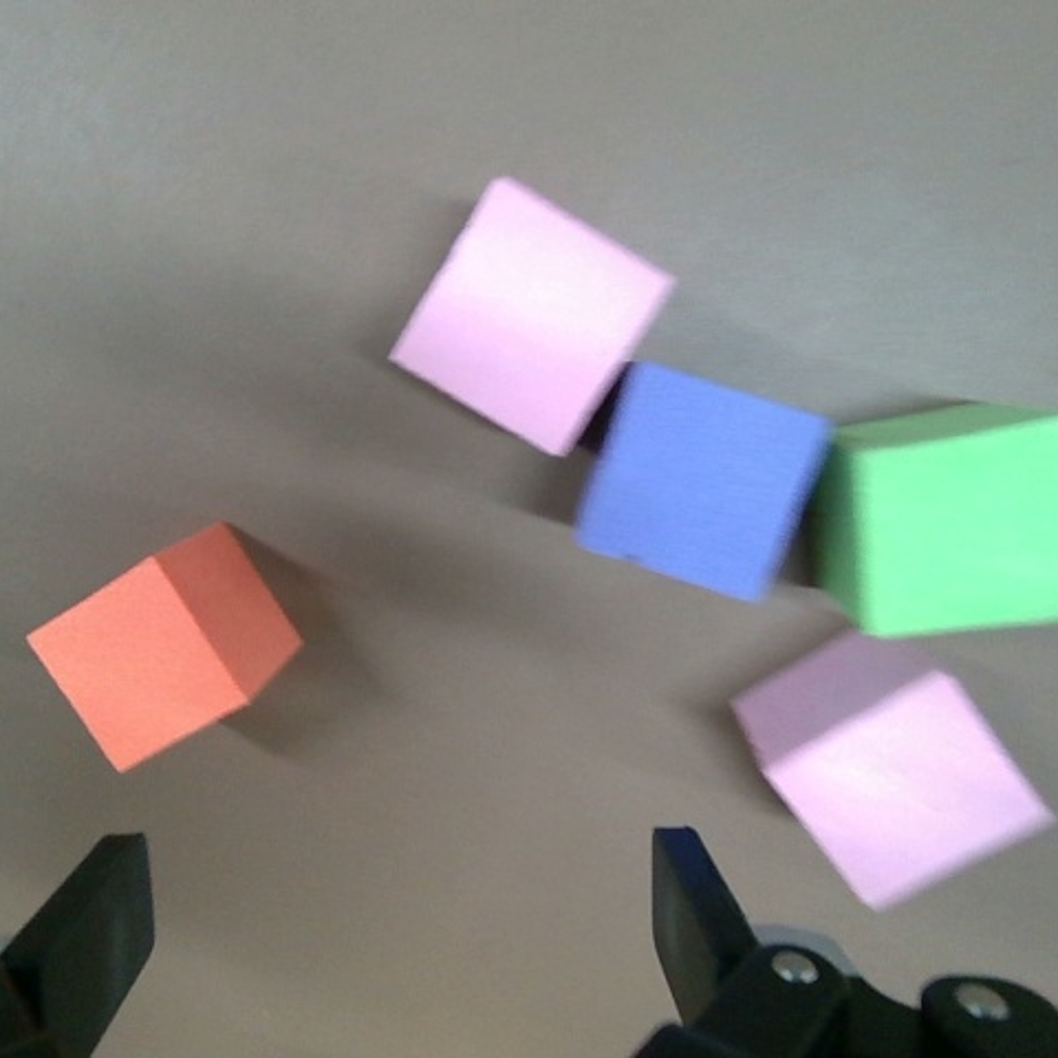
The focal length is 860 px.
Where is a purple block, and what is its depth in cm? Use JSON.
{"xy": [534, 320], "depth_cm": 25.4}
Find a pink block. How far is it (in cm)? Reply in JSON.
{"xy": [893, 757], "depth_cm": 26.6}
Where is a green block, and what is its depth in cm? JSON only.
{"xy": [955, 519], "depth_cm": 24.9}
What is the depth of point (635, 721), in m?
0.33
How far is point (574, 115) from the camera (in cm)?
29.3
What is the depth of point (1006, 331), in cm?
28.8
